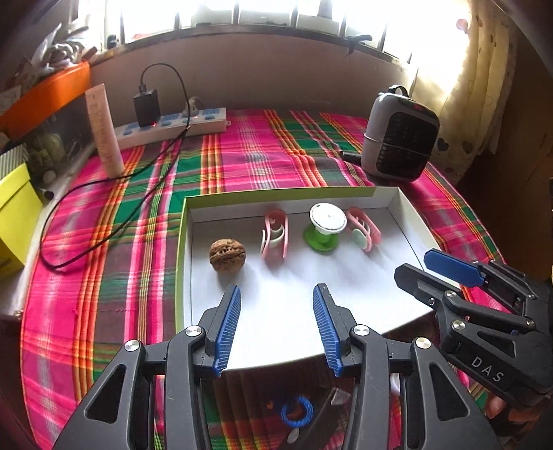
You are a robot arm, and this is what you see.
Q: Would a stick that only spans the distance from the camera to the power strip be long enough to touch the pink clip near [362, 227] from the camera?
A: yes
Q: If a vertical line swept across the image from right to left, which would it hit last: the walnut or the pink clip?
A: the walnut
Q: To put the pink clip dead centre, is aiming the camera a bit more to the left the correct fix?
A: no
